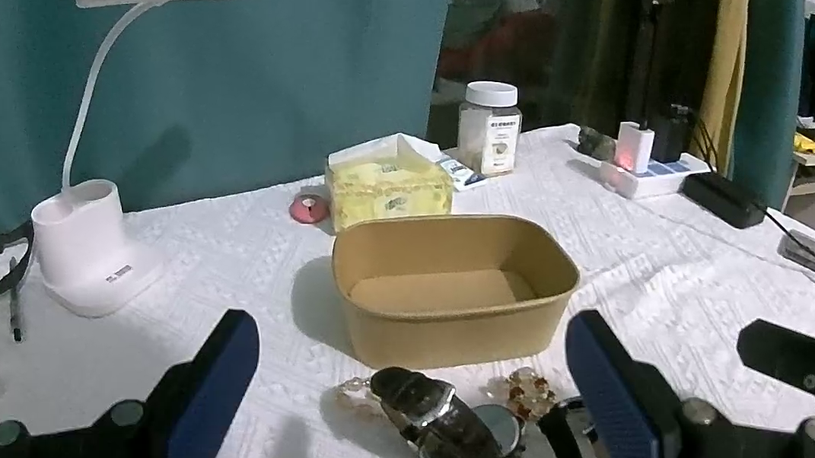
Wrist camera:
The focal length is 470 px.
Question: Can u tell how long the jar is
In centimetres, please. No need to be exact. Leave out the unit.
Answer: 12

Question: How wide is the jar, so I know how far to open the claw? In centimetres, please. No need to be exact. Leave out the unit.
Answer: 8

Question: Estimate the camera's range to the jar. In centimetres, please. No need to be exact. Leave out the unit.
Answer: 56

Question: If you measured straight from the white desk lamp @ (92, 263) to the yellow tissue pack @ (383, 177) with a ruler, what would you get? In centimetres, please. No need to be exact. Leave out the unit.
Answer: 29

